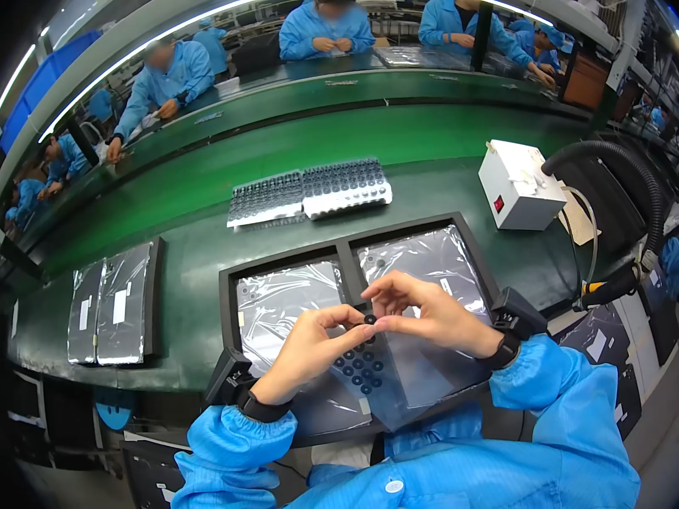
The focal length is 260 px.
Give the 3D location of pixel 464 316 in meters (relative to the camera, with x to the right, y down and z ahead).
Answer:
(0.124, 0.062, 0.235)

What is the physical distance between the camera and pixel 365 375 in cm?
28.9

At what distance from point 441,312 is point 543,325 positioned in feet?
0.434

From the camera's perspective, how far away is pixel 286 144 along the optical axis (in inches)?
24.98

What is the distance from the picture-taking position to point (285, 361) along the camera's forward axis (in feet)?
0.787

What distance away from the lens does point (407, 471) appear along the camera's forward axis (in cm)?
20.7

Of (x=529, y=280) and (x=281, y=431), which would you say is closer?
(x=281, y=431)

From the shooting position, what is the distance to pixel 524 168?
376mm

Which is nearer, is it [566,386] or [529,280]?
[566,386]

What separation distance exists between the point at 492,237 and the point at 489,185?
110 millimetres

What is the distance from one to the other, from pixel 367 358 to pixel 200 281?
35.1 cm

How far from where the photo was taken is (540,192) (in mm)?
349

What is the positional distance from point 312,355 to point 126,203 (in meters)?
0.809

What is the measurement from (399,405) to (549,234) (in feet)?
1.518

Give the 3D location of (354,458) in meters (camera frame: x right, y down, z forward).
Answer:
(0.020, 0.384, 0.380)

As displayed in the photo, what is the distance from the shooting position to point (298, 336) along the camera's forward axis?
0.254 metres

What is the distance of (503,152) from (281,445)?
22.81 inches

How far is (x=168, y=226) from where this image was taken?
20.42 inches

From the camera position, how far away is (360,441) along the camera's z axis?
43.7 centimetres

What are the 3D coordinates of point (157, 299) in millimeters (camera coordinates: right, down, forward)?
(-373, 88, 432)
